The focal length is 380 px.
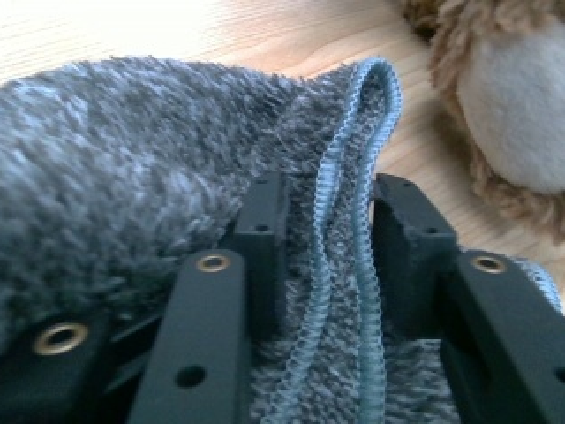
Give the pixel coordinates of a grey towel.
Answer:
(108, 159)

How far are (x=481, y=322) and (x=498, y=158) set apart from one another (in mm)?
79

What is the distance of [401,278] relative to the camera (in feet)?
0.269

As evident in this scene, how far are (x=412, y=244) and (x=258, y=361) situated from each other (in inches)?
1.75

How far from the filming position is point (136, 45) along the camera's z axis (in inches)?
6.09

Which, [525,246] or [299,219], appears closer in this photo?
[299,219]

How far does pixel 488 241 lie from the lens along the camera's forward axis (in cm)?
13.4

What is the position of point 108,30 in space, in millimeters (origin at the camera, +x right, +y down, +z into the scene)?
(-70, -73, 156)

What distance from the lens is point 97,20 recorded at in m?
0.158

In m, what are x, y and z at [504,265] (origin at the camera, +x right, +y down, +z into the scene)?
(0.042, 0.010, 0.070)

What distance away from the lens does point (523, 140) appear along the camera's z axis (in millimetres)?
110

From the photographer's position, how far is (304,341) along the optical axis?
9.1 centimetres

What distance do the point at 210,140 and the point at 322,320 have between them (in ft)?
0.195

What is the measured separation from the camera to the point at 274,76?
13.0 centimetres

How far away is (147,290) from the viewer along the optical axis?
3.16 inches

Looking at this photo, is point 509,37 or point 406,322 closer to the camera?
point 406,322

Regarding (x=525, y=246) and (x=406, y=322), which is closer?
(x=406, y=322)
